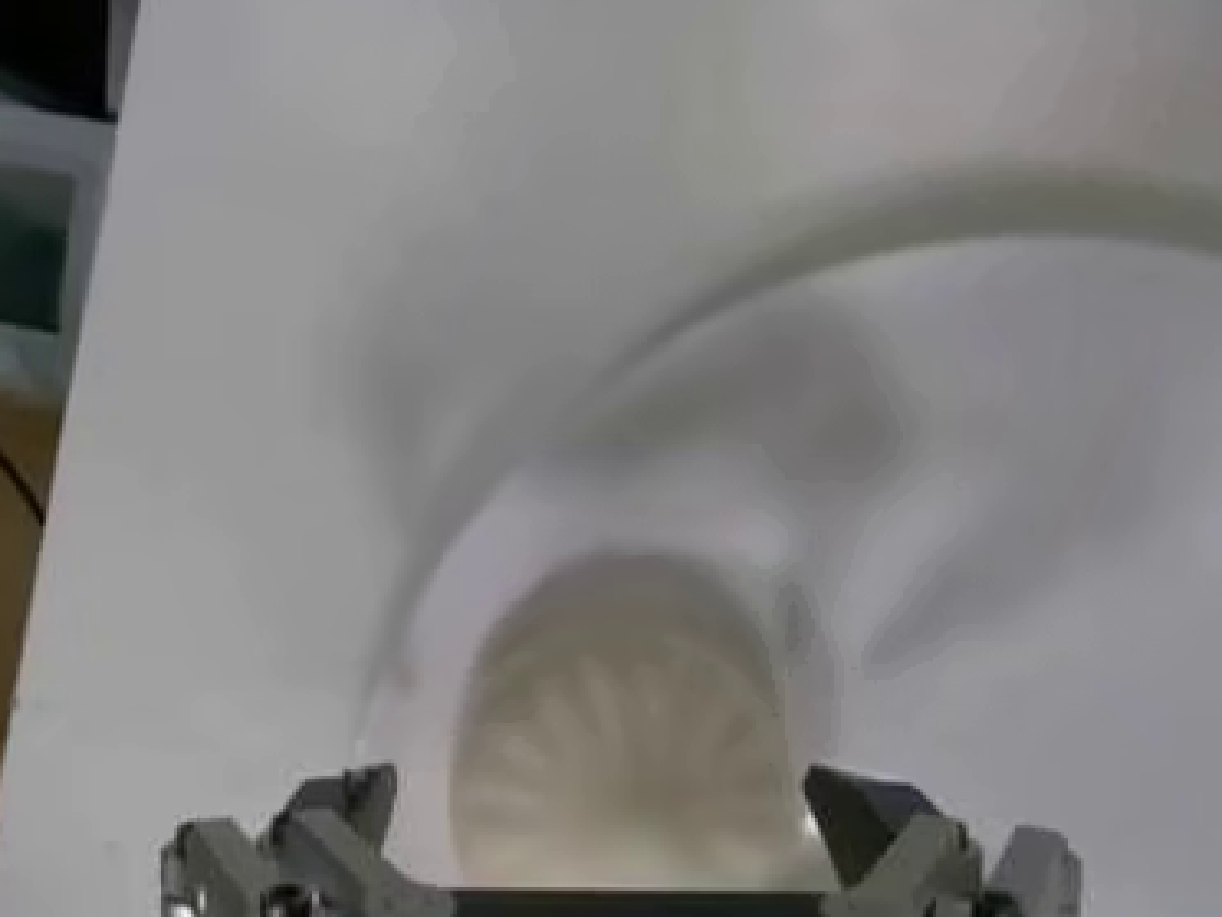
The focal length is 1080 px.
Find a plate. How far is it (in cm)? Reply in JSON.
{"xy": [1200, 586], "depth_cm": 24.7}
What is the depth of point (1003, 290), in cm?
23.5
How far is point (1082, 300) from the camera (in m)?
0.234
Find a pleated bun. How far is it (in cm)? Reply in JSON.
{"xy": [625, 714], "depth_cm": 22.2}
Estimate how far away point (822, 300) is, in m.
0.237
